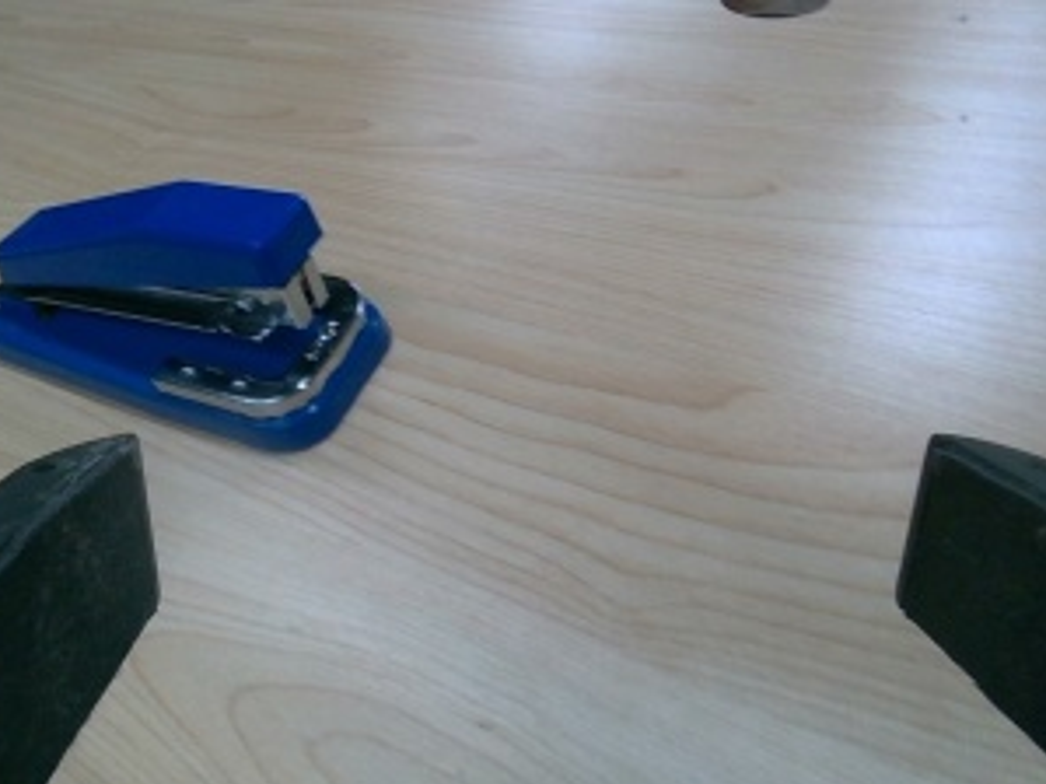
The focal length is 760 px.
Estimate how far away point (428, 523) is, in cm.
18.9
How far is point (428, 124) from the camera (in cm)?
32.1
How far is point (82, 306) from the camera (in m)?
0.230
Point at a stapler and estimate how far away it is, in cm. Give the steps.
Pixel: (162, 299)
Edge pixels: (9, 235), (382, 354)
Size in the image = √((382 - 9)² + (354 - 235)²) = 392 px
True size ≈ 12.0 cm
Depth = focal length × true size / size in the image = 760 × 12.0 / 392 = 23.3 cm
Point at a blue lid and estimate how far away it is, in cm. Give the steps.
Pixel: (183, 236)
Edge pixels: (157, 187), (157, 285)
Size in the image = 285 - 187 = 98 px
True size ≈ 2.6 cm
Depth = focal length × true size / size in the image = 760 × 2.6 / 98 = 20.2 cm
